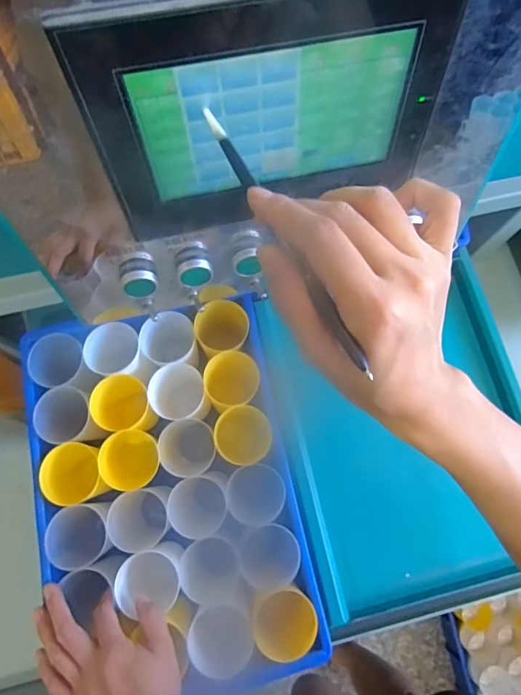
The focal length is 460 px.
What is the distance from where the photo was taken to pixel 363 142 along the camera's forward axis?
0.291 m

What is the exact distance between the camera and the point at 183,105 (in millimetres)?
244

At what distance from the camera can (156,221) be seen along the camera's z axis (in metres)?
0.311

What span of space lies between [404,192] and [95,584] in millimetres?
491

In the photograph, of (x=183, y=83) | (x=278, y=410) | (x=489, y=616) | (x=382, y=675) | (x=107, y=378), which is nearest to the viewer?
(x=183, y=83)

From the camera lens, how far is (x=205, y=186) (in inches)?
11.66

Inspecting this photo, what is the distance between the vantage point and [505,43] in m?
0.257

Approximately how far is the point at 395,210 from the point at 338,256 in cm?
4.2

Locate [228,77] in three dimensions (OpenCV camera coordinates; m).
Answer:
(-0.017, -0.142, 0.236)

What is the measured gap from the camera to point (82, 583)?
49.6cm

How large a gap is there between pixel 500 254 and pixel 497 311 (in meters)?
0.090

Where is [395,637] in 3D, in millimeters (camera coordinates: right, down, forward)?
(315, 674, 1102)

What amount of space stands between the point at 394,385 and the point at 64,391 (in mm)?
421

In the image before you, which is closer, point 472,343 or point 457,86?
point 457,86

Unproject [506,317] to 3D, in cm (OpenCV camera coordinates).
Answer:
(39.0, -4.8, 72.1)

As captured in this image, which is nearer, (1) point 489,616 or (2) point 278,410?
(2) point 278,410

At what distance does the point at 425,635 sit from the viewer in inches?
43.42

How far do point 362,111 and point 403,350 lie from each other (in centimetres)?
15.6

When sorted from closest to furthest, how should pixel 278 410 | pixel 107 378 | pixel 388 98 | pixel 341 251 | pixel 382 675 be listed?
1. pixel 341 251
2. pixel 388 98
3. pixel 107 378
4. pixel 278 410
5. pixel 382 675

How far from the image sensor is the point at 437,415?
0.787ft

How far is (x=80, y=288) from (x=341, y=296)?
1.663 feet

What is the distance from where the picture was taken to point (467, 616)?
0.994 metres
